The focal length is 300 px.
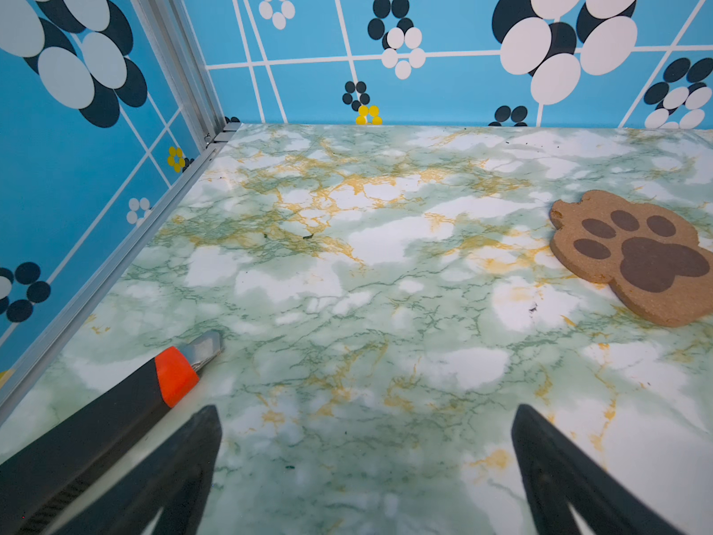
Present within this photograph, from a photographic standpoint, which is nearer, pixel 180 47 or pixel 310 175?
pixel 310 175

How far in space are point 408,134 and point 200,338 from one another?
0.306m

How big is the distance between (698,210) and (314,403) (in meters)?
0.355

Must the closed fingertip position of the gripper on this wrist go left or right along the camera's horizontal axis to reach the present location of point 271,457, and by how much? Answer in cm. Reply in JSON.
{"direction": "left", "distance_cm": 4.6}

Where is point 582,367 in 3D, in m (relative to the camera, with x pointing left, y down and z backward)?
(-0.136, 0.056, -0.180)

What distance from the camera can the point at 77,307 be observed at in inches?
11.37

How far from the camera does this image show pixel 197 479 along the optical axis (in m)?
0.089

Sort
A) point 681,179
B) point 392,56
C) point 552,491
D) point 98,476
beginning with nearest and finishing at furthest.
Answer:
point 552,491 < point 98,476 < point 681,179 < point 392,56

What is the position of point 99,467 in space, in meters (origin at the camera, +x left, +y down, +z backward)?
(0.129, 0.093, -0.161)

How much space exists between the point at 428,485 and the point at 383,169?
26.3 centimetres

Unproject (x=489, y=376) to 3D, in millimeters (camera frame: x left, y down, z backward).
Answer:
(-81, 60, -182)

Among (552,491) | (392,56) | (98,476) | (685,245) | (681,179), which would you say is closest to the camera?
(552,491)

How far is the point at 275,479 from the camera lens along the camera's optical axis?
16.0 centimetres

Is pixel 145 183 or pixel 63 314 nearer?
pixel 63 314

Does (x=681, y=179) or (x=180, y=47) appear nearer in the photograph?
(x=681, y=179)

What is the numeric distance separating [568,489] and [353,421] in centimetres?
11.8

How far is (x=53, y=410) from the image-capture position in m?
0.189

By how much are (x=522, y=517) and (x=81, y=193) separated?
0.419m

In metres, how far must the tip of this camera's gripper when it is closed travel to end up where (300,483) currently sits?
0.088

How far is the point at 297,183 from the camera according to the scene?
31.8cm

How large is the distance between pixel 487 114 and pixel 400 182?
0.198m

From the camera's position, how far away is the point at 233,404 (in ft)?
0.604

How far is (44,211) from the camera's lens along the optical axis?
0.270 meters

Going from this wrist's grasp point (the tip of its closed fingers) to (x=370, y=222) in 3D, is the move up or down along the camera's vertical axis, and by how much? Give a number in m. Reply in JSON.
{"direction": "up", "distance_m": 0.085}

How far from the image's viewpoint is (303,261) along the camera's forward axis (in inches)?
9.79

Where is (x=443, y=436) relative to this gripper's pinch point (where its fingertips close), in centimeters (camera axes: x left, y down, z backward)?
(-4.6, 4.0, -6.8)

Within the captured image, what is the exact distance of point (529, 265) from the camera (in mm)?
228
